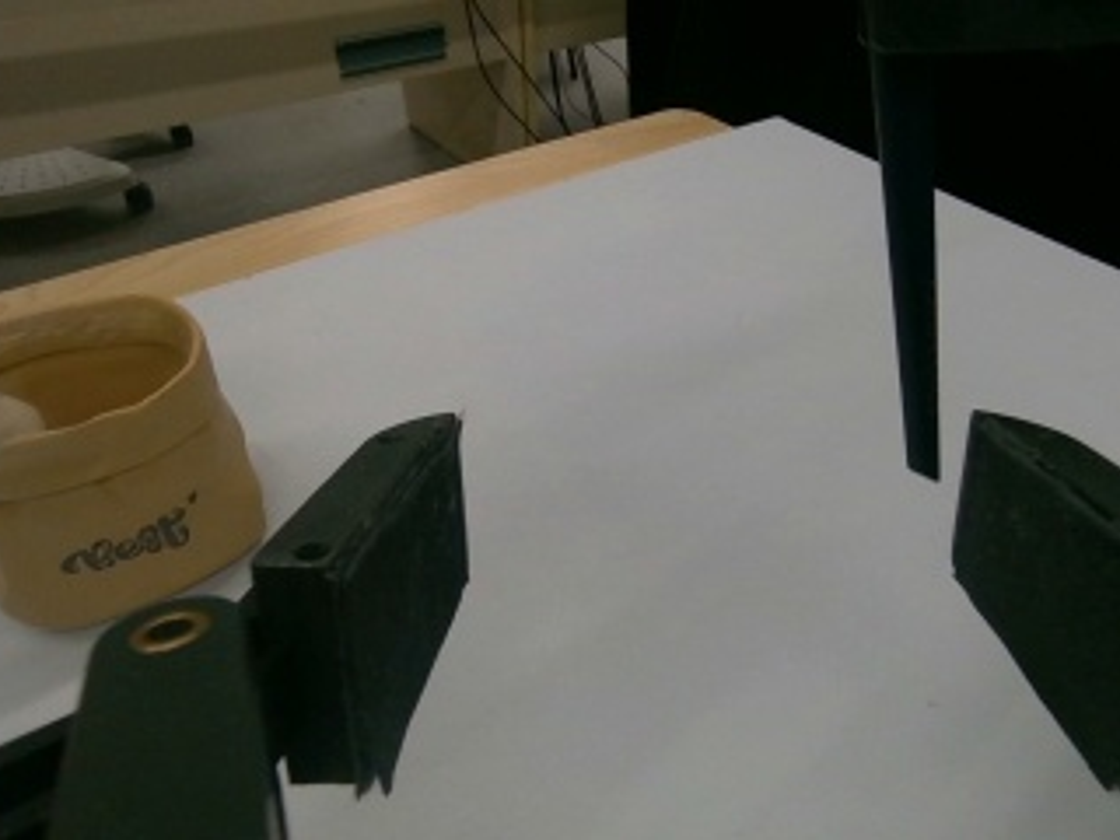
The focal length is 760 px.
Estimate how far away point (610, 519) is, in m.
0.28
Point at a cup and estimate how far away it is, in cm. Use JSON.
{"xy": [99, 463], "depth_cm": 20.5}
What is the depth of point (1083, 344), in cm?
37.1
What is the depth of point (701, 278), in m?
0.41
